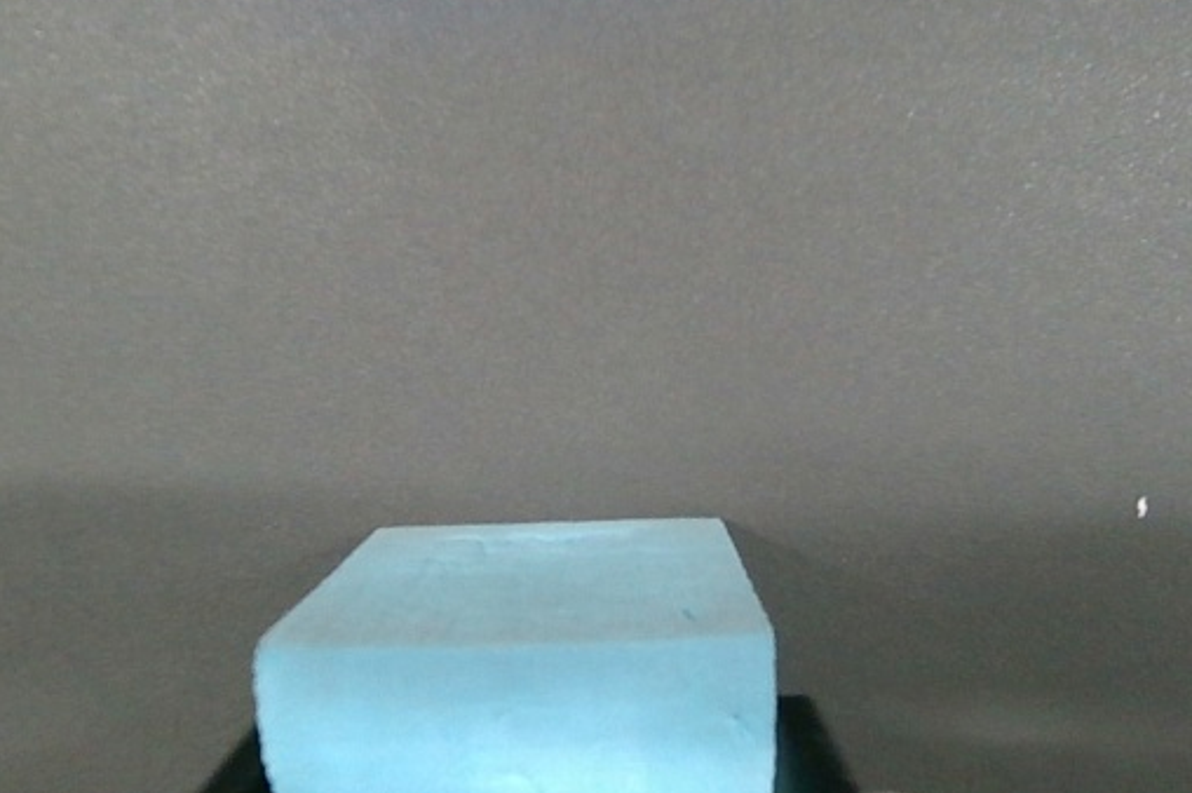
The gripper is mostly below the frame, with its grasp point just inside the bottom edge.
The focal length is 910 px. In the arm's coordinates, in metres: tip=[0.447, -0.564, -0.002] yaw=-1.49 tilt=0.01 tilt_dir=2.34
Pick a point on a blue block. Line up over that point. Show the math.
Blue block: at (515, 733)
Going straight down, the gripper lands at: (546, 769)
Gap right in the image: about 0.000 m
Gap up in the image: about 0.028 m
Image right, in the arm's axes = (cos(yaw), sin(yaw)) = (cos(-1.49), sin(-1.49)) = (0.081, -0.997)
Image up, in the arm's axes = (-sin(yaw), cos(yaw)) = (0.997, 0.081)
Move = gap right * image right + gap up * image up = 0.000 * (0.081, -0.997) + 0.028 * (0.997, 0.081) = (0.028, 0.002) m
Target = tip + move = (0.447, -0.564) + (0.028, 0.002) = (0.475, -0.562) m
Length of the move = sqrt(0.028^2 + 0.002^2) = 0.028 m
Already lined up (within 0.02 m)? 0.028 >= 0.02, so no
